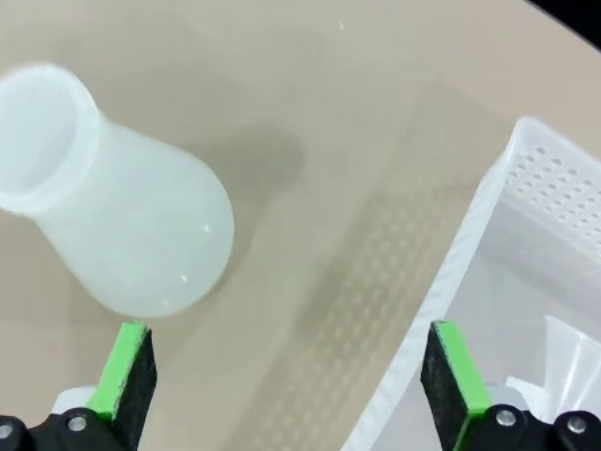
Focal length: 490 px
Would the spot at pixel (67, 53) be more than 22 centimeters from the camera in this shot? Yes.
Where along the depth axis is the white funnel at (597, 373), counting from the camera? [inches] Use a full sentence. The estimated depth of the white funnel at (597, 373) from the camera is 11.3 inches.
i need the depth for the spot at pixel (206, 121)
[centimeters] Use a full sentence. The distance between the lens and the spot at pixel (206, 121) is 31.4 centimeters.
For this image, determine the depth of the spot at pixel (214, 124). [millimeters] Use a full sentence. Seen from the camera, the spot at pixel (214, 124) lies at a depth of 314 millimeters.
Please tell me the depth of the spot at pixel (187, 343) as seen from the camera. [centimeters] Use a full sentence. The estimated depth of the spot at pixel (187, 343) from the camera is 29.0 centimeters.
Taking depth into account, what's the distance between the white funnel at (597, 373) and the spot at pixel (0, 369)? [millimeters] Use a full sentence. The real-world distance between the white funnel at (597, 373) and the spot at pixel (0, 369) is approximately 415 millimeters.
